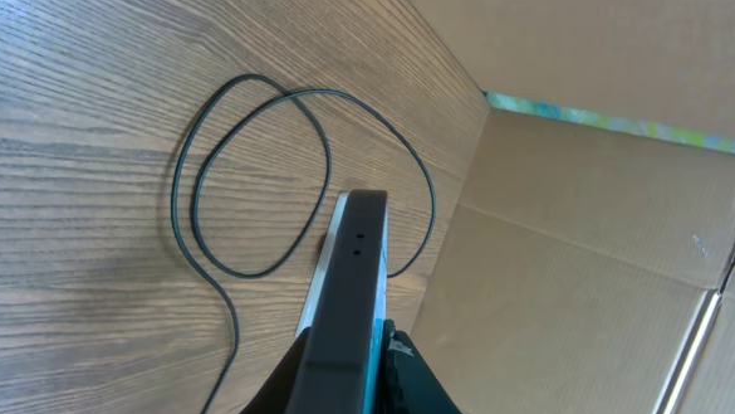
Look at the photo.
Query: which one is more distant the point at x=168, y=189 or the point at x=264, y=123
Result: point at x=264, y=123
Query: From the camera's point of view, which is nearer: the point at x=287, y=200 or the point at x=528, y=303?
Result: point at x=287, y=200
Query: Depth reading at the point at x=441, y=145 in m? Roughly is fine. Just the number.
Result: 0.72
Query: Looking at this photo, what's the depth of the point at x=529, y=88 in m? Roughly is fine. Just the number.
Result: 0.70
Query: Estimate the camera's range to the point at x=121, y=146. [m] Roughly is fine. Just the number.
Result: 0.29
